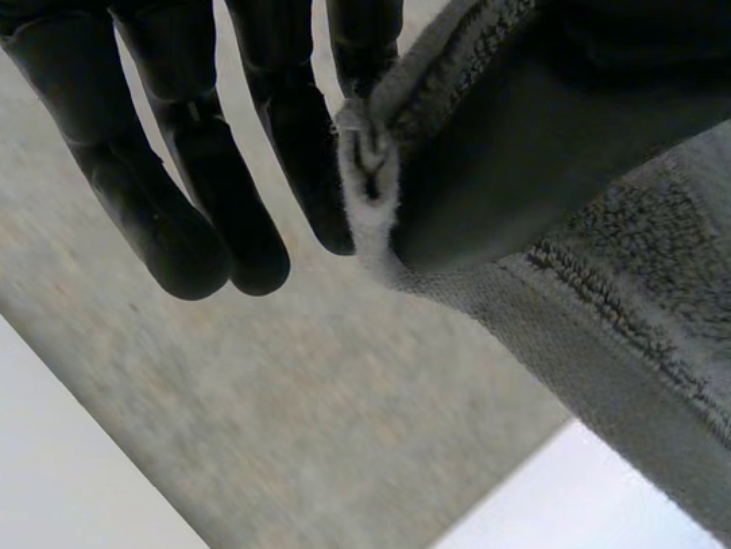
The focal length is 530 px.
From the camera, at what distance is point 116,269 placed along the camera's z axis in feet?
2.076

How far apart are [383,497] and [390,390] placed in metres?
0.135

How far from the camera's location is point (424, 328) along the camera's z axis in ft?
2.186

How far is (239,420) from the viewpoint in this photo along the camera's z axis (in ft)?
2.103

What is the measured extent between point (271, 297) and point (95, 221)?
23.4 cm

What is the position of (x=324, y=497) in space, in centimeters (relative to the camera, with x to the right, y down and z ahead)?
(-5.2, 27.9, 64.9)

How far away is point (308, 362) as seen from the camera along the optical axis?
651mm

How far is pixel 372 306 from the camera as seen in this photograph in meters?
0.661

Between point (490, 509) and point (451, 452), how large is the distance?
8.0cm

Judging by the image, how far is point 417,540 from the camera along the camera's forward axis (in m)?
0.658

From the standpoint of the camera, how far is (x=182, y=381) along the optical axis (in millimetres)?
636

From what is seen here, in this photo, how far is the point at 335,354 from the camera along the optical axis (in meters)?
0.655

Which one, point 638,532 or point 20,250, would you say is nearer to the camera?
point 638,532

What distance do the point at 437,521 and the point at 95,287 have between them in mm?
517

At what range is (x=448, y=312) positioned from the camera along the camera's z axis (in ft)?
2.198

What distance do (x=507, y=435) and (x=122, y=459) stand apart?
47.8cm

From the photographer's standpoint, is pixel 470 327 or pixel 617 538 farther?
pixel 470 327

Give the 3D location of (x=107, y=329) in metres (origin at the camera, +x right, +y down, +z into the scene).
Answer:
(-0.316, 0.068, 0.629)

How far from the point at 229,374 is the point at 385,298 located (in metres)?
0.213

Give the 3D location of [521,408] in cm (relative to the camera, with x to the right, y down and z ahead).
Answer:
(19.8, 17.1, 67.5)
